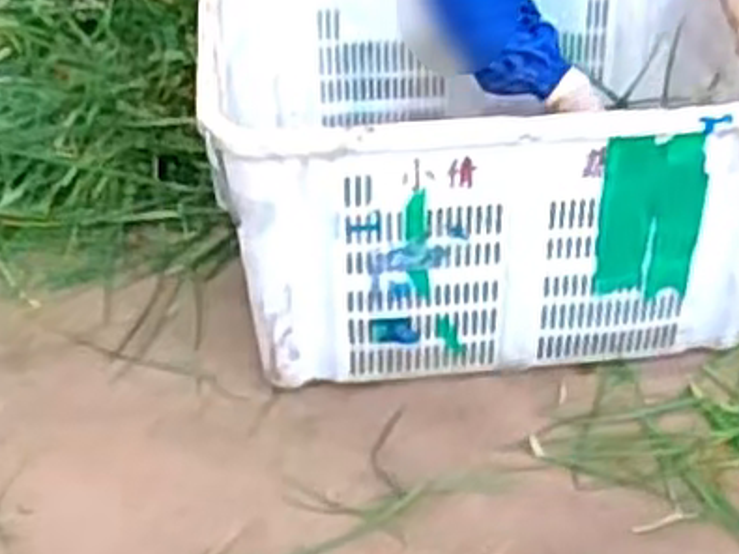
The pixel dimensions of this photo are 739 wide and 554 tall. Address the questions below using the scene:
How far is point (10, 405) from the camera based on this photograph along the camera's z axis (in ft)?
5.09

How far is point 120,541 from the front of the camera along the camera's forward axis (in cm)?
136.4

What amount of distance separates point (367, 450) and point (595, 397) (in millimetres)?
297

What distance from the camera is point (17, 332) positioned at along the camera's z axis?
5.501 ft

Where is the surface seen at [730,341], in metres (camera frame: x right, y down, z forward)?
(0.473, 0.085, 1.617)

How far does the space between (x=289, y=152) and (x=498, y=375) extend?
0.43 metres

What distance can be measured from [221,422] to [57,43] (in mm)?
884

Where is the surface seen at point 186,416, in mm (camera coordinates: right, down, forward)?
(-218, 167, 1533)

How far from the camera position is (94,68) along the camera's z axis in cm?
211.3

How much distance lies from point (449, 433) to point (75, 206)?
71.8 centimetres

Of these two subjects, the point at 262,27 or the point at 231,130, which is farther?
the point at 262,27

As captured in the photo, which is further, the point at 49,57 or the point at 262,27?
the point at 49,57

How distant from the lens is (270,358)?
1526 mm

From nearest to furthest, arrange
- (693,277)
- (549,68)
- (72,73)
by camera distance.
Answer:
(693,277) → (549,68) → (72,73)

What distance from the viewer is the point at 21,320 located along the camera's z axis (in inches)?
66.79

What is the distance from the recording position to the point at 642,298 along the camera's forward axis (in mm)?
1515

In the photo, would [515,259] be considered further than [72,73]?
No

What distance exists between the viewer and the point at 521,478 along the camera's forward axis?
1.42m

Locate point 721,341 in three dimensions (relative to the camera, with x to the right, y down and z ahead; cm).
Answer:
(45.8, 8.4, 161.0)

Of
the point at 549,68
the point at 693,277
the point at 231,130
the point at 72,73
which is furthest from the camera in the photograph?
the point at 72,73

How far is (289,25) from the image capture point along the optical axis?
1.76m

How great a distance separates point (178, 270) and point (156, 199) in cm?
17.1

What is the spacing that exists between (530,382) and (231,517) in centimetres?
41.9
